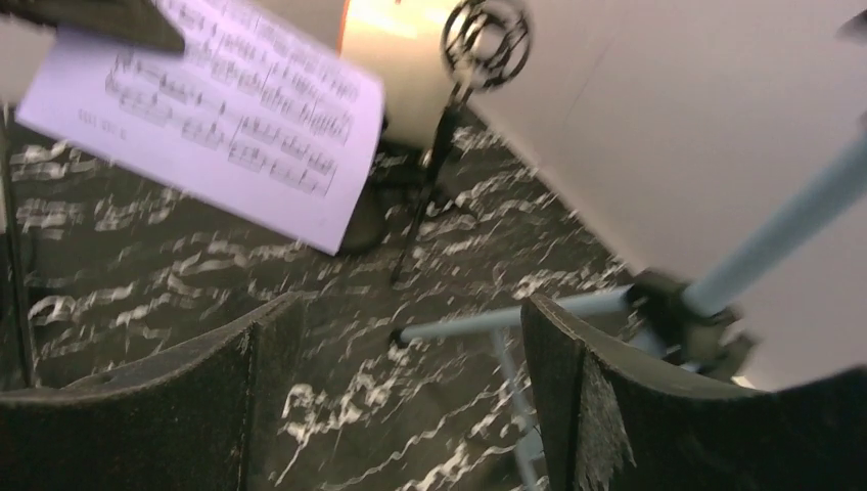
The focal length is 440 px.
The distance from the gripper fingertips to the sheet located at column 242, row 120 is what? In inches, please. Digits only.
9.2

